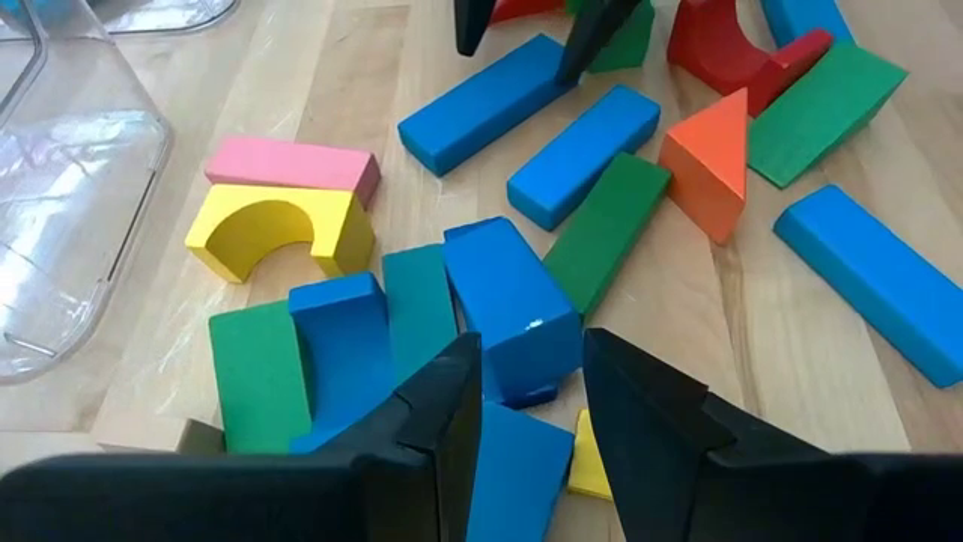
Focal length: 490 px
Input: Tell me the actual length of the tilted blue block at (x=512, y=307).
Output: 0.068 metres
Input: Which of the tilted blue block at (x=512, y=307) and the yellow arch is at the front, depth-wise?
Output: the tilted blue block
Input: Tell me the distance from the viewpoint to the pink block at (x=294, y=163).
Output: 0.210 metres
